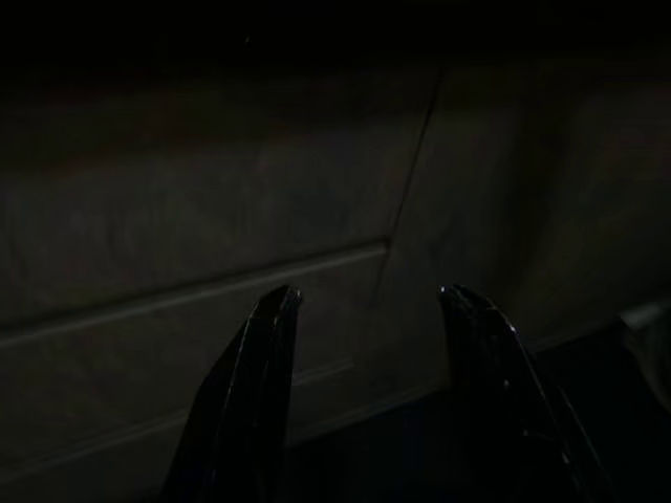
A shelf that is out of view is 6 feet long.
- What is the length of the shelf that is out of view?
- 6 feet
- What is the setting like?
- A very dark, dimly lit place
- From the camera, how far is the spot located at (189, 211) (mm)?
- 258 mm
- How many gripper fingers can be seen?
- There are two gripper fingers.
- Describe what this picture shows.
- Two black gripper fingers reach up from the bottom of a very dark view, in front of a dull panelled surface with raised strips and a seam.
